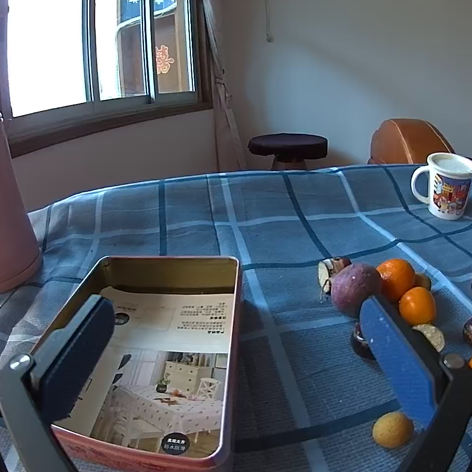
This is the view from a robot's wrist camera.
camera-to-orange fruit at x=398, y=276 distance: 25 cm
